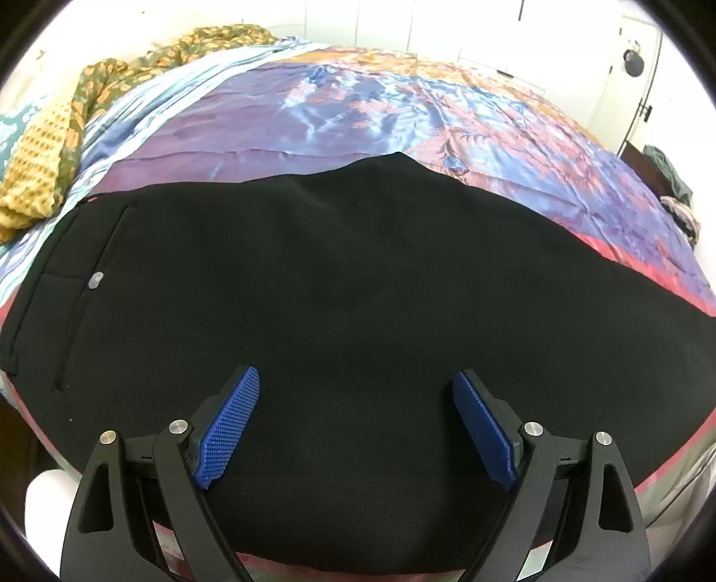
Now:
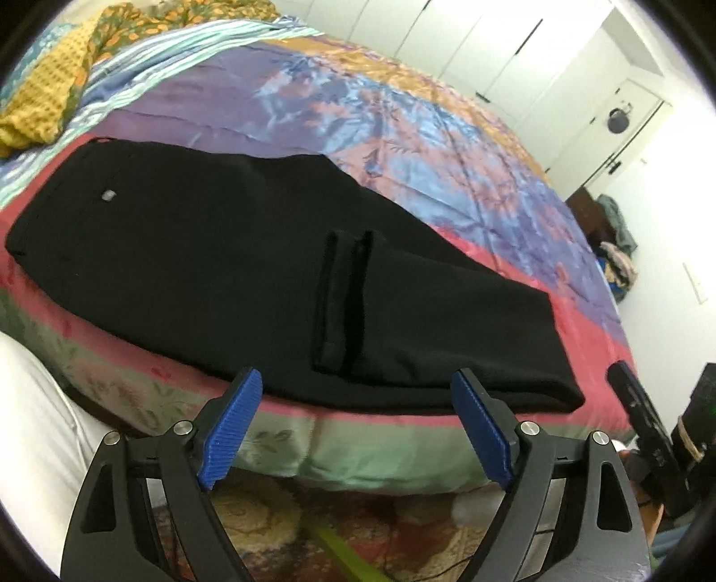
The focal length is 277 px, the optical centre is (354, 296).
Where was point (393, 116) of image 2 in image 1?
[444, 103]
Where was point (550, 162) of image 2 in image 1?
[588, 122]
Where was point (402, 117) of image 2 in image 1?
[452, 103]
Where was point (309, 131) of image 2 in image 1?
[362, 134]
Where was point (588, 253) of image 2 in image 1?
[667, 216]
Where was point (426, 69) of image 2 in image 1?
[443, 57]
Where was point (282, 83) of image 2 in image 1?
[307, 92]
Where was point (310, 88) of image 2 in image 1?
[341, 91]
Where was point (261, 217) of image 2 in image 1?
[342, 262]
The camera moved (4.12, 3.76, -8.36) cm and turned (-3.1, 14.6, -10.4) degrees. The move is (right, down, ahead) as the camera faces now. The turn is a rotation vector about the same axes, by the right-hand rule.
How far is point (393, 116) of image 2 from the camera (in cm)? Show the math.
In image 1: (444, 103)
Lens distortion: too large to triangulate
Depth by eye ≈ 50.1 cm
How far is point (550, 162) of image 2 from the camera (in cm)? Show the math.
In image 1: (588, 122)
Lens distortion: too large to triangulate
Depth by eye ≈ 225.5 cm
